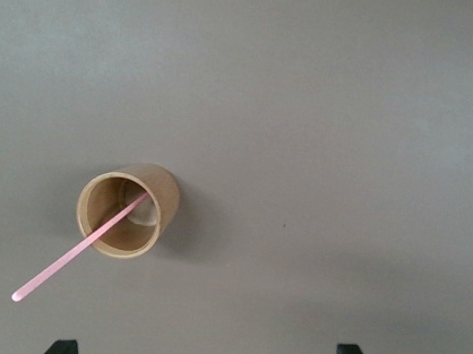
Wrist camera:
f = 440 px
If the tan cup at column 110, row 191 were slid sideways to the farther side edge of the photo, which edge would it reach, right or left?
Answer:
Right.
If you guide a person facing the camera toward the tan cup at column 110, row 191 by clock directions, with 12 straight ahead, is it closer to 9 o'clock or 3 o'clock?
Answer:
3 o'clock.
